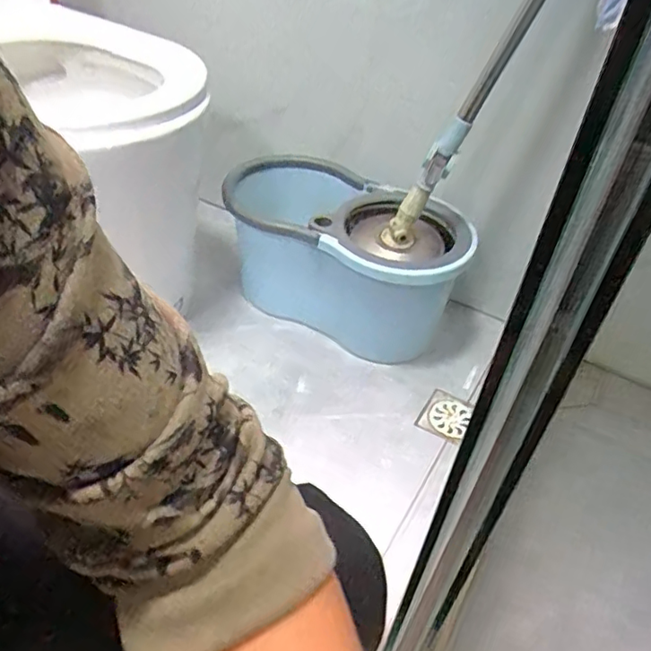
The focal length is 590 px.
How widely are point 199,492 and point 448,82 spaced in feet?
2.252

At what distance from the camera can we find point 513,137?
0.893 metres

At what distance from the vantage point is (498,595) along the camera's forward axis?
2.391 ft

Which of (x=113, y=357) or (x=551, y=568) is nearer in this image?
(x=113, y=357)

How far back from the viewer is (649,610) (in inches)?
29.64

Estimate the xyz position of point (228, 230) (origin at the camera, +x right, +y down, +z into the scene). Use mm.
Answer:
(-200, -194, 1203)

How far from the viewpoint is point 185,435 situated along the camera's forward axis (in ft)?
0.733

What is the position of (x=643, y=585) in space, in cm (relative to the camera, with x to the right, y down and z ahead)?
(42.3, 34.7, 78.1)

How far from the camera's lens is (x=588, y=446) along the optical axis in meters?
0.958

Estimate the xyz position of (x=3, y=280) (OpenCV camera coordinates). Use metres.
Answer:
(-0.094, -0.013, 0.170)

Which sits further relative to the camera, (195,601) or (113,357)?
(195,601)

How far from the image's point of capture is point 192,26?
1285 mm

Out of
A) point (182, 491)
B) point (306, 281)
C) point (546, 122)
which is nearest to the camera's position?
point (182, 491)

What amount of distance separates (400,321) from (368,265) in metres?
0.106

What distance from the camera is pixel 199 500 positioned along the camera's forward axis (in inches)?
9.30

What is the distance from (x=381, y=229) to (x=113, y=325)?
0.785 meters

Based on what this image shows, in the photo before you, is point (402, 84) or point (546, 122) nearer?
point (546, 122)

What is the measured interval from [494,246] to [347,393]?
1.511 ft

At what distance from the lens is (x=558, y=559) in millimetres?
788

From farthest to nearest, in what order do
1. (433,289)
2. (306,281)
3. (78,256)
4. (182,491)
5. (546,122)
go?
(306,281)
(433,289)
(546,122)
(182,491)
(78,256)

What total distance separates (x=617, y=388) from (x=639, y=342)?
0.092 m

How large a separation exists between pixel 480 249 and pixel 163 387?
1.162 meters

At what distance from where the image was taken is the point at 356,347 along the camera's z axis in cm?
102.3
